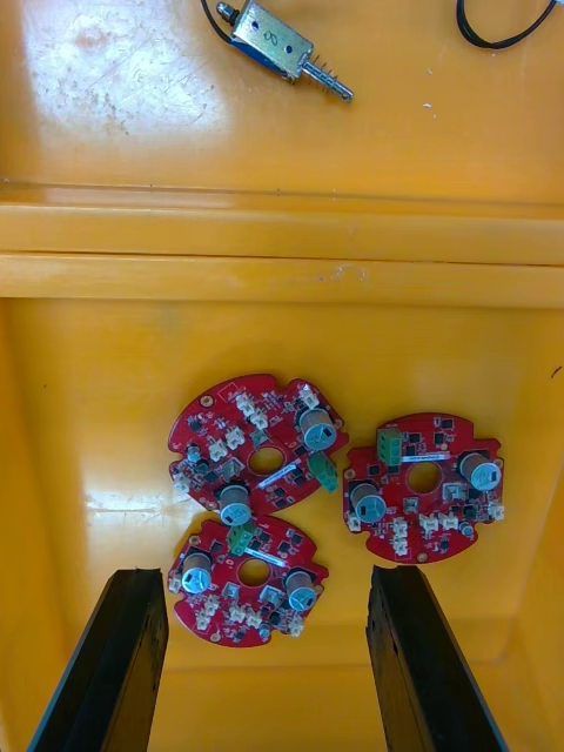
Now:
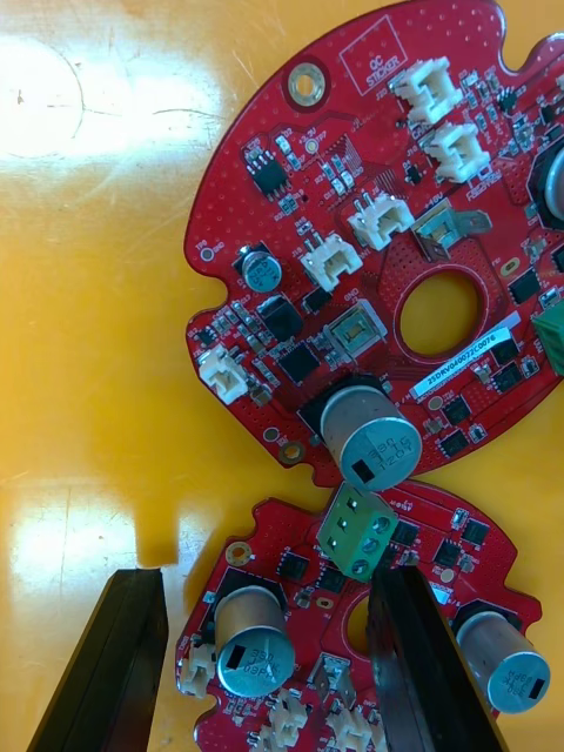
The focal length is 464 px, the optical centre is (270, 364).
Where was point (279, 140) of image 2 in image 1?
[198, 416]
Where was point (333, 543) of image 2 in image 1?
[231, 539]
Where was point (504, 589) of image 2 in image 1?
[311, 562]
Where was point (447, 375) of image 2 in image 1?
[272, 480]
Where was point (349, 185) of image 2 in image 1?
[224, 425]
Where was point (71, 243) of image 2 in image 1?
[129, 430]
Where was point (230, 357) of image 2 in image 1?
[185, 476]
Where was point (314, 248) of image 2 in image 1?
[213, 443]
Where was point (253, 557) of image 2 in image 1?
[200, 542]
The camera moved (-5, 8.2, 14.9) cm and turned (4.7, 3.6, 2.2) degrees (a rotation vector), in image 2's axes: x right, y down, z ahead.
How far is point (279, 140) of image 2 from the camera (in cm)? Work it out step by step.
Same point in image 1: (198, 416)
Lens distortion: small
With the camera's turn undone = (198, 416) rotated by (-4.7, -3.6, -2.2) degrees = (170, 459)
Parallax in y = 459 - 140 = 319 px
Pixels from centre = 459 - 364 = 95 px
Depth = (focal length · move down - pixels from centre · move ahead) / parallax = (464 · 8.2 - 95 · 14.9) / 319 = (3804.8 - 1415.5) / 319 = 2389.3 / 319 = 7.5 cm
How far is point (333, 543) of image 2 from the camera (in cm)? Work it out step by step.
Same point in image 1: (231, 539)
Lens distortion: small
With the camera's turn undone = (231, 539) rotated by (-4.7, -3.6, -2.2) degrees = (207, 587)
Parallax in x = 207 - 333 = -126 px
Pixels from centre = 207 - 270 = -63 px
Depth = (focal length · move right - pixels from centre · move ahead) / parallax = (464 · (-5) - (-63) · 14.9) / (-126) = (-2320 - (-938.7)) / (-126) = -1381.3 / (-126) = 11.0 cm
